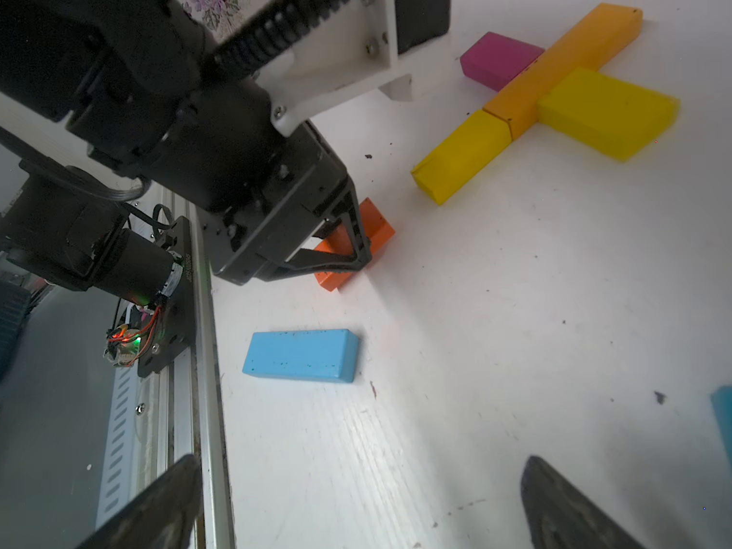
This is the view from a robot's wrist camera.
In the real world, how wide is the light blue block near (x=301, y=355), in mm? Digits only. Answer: 30
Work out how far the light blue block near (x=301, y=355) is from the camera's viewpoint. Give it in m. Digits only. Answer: 0.213
